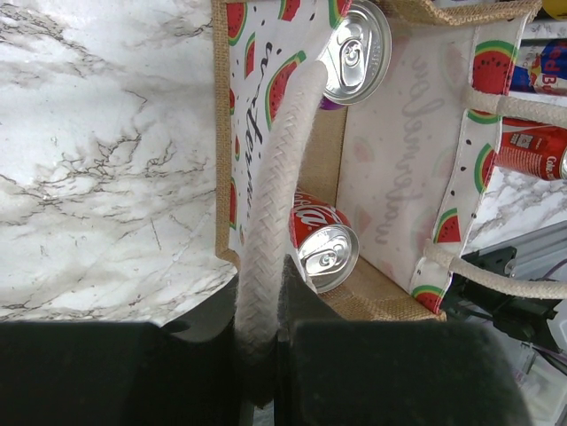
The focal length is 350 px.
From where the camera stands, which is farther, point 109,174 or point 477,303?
point 477,303

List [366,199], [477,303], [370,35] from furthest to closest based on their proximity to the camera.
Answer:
1. [477,303]
2. [366,199]
3. [370,35]

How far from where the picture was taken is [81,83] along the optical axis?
9.24 inches

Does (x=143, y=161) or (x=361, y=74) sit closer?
(x=361, y=74)

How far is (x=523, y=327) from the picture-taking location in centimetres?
44.6

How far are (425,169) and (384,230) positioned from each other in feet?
0.210

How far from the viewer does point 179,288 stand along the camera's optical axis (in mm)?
331

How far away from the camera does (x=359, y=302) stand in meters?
0.246

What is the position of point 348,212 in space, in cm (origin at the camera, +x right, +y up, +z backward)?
(6.2, 0.5, -34.8)

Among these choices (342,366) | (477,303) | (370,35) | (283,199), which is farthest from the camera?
(477,303)

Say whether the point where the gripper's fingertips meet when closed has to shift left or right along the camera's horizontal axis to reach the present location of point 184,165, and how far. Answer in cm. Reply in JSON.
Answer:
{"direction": "left", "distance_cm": 7.8}

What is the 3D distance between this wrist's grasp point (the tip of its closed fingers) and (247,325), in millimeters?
73

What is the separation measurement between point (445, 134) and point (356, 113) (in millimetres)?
96

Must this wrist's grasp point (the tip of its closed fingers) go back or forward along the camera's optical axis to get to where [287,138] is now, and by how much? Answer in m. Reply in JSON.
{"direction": "back", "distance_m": 0.067}

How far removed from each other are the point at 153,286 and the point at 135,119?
5.87 inches

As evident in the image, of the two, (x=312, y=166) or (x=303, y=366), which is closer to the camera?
(x=303, y=366)

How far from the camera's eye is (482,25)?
20.4 cm

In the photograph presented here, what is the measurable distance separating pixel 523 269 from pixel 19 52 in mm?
751

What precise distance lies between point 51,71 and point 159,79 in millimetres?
67

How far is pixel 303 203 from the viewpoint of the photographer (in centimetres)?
24.8

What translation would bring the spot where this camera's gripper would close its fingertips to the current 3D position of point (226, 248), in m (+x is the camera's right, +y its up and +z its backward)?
(-0.050, -0.011, -0.180)

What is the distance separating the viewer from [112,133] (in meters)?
0.255

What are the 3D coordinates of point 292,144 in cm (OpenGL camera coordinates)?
(0.1, 1.7, -8.2)

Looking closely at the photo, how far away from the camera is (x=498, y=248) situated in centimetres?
56.5

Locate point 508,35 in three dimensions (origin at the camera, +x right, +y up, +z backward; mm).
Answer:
(126, 103, -194)

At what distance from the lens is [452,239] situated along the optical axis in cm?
25.6

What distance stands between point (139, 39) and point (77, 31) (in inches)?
1.47
